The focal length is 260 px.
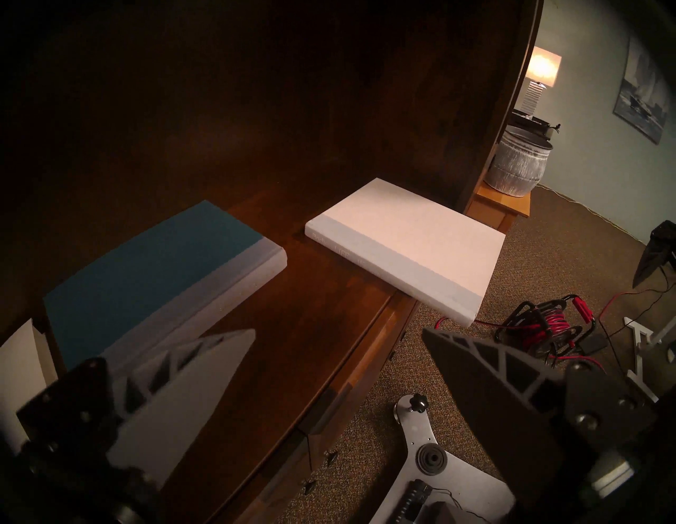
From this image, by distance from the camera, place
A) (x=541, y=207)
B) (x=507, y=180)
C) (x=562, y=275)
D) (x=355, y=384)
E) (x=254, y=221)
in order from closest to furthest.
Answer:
(x=355, y=384) → (x=254, y=221) → (x=507, y=180) → (x=562, y=275) → (x=541, y=207)

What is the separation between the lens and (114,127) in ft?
0.691

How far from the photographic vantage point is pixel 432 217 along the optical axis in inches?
15.35

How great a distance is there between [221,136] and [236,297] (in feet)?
0.722

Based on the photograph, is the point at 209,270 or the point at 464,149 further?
the point at 464,149

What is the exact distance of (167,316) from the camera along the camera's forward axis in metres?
0.221

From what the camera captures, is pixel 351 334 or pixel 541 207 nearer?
pixel 351 334

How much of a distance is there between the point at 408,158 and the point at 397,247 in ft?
0.723

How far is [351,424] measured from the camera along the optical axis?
33.75 inches

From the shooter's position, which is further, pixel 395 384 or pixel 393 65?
pixel 395 384

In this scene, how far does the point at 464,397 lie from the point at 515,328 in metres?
1.206

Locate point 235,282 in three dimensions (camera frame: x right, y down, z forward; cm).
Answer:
(-10.4, 2.0, 25.8)

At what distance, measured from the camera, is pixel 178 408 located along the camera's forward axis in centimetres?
6.5

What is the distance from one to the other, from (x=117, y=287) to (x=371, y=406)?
0.908 meters

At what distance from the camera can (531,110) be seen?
184.8 cm

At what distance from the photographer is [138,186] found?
0.264 metres

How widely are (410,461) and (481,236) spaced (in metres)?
0.733

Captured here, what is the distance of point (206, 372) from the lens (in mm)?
79

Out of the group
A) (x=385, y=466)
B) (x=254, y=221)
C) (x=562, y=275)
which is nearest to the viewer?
(x=254, y=221)

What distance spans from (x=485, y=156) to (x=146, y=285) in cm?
48.2

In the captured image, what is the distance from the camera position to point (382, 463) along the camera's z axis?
2.546 feet

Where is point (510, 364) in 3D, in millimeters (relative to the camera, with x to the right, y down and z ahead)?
(54, 31, 73)

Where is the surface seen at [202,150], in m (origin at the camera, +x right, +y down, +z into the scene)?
(-0.175, -0.146, 0.311)
